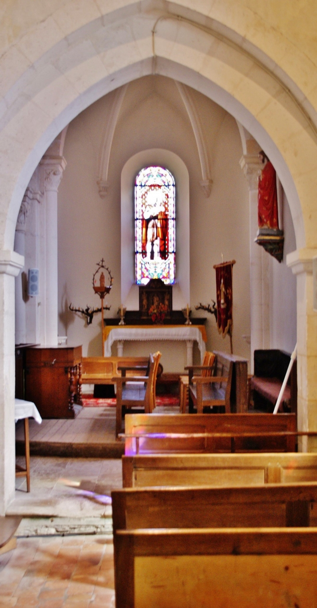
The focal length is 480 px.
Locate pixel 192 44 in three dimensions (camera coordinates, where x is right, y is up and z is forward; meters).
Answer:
(0.27, 2.05, 3.80)

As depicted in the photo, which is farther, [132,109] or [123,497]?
[132,109]

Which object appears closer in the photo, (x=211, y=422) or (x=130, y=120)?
(x=211, y=422)

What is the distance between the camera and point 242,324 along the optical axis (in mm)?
9969

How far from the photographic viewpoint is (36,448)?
194 inches

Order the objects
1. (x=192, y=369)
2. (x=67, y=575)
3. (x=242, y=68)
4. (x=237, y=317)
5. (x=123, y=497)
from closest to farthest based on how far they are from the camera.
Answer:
1. (x=123, y=497)
2. (x=67, y=575)
3. (x=242, y=68)
4. (x=192, y=369)
5. (x=237, y=317)

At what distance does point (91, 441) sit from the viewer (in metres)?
4.95

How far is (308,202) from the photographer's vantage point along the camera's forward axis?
11.7 ft

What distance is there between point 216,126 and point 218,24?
6.62 metres

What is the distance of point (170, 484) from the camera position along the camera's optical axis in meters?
2.63

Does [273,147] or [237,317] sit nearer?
[273,147]

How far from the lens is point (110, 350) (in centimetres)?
916

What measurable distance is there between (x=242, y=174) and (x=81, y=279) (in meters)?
4.02

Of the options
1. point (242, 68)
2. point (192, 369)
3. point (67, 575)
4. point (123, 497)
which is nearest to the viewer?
point (123, 497)

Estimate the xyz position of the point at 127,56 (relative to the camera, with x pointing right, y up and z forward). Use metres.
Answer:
(-0.25, 2.01, 3.90)

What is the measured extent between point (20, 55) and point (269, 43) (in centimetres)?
177

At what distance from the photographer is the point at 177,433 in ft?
10.8

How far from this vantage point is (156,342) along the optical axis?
9891mm

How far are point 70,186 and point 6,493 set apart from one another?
7.60 metres

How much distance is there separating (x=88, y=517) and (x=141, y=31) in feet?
12.3

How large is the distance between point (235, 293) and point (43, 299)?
429 centimetres

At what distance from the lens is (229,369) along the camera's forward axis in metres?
4.84

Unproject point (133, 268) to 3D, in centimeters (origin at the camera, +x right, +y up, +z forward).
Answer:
(-55, 78, 1049)
